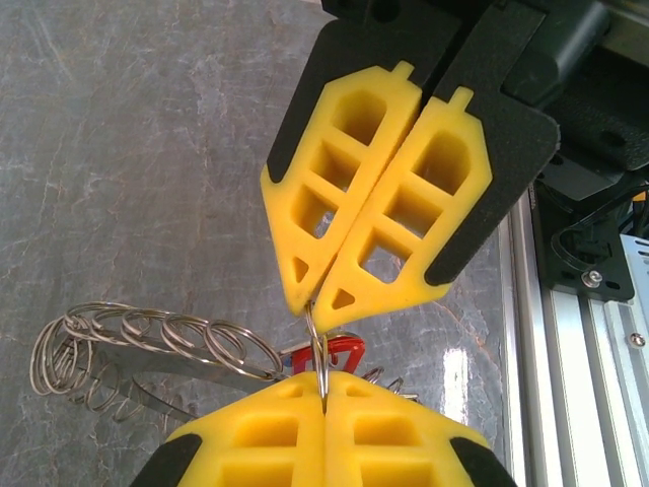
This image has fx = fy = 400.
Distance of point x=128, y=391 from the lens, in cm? ~23.8 cm
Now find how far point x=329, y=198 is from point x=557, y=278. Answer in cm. ~27.8 cm
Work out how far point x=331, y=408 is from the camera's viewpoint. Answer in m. ~0.073 m
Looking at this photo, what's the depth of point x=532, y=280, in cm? ~30.9 cm
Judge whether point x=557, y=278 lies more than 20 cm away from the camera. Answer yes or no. yes
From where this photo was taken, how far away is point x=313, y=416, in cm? ~7.0 cm
